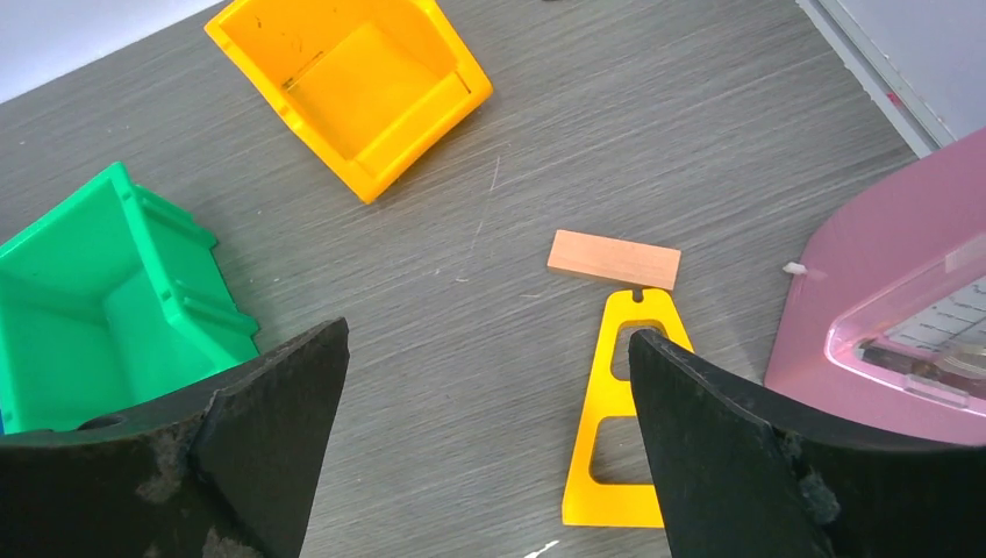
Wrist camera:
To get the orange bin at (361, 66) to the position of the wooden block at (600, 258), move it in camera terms 17 centimeters to the right, 16 centimeters down and 12 centimeters back.
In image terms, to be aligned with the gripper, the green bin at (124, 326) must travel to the right.
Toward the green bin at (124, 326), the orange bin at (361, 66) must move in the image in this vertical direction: down.
